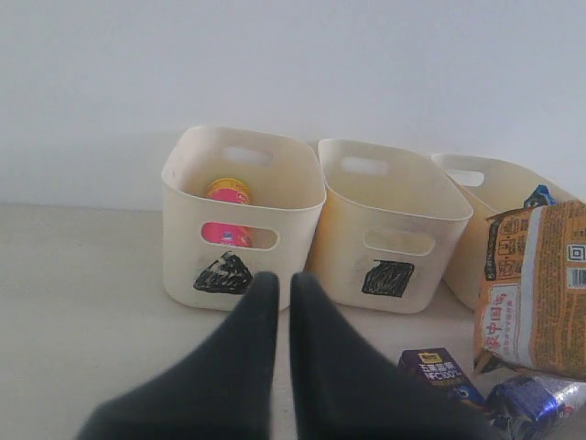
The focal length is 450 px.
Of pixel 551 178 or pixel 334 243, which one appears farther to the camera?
pixel 551 178

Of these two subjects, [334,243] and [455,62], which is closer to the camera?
[334,243]

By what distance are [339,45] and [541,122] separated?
14.07 inches

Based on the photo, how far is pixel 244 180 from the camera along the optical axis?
2.212ft

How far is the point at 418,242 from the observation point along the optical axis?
19.97 inches

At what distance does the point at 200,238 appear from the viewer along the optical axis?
0.45 metres

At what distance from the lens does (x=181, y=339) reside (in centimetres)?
45.4

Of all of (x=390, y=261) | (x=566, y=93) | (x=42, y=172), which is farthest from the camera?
(x=566, y=93)

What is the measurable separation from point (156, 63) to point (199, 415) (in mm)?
587

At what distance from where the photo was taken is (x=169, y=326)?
467mm

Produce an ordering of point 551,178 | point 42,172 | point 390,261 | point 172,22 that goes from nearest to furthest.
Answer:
point 390,261 → point 172,22 → point 42,172 → point 551,178

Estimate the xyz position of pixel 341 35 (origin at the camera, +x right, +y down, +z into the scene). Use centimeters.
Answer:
(6.8, -21.6, 59.7)

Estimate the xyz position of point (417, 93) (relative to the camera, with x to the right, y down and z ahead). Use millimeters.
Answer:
(184, -153, 658)

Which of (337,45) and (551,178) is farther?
(551,178)

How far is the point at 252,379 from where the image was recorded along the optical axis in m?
0.07

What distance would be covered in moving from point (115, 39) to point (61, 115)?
0.12m

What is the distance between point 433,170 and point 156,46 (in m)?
0.41

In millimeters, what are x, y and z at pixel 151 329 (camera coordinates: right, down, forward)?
(-141, 131, 459)

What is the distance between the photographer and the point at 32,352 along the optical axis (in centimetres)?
41.0

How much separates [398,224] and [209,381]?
43.9 centimetres

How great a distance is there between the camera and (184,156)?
22.75 inches

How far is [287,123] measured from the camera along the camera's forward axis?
652 mm

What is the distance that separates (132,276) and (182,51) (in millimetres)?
287
